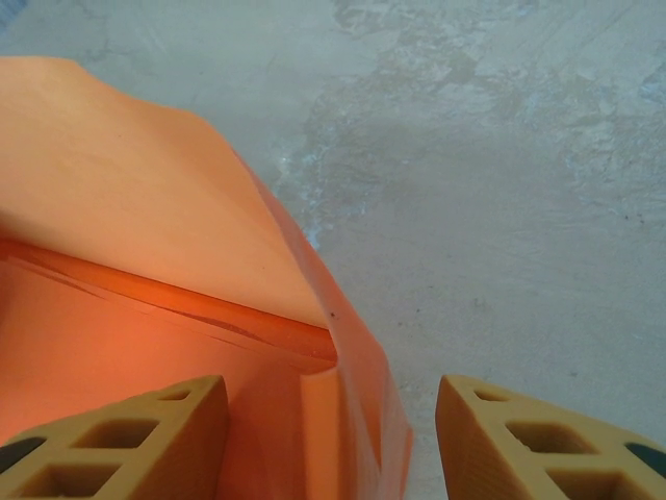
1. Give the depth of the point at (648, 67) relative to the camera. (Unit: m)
About 0.28 metres
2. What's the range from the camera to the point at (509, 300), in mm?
About 234 millimetres
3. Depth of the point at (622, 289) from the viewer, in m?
About 0.22 metres
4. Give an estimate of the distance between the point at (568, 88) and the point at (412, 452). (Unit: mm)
About 263 millimetres
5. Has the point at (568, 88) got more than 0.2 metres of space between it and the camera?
Yep
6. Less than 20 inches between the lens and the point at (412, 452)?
Yep
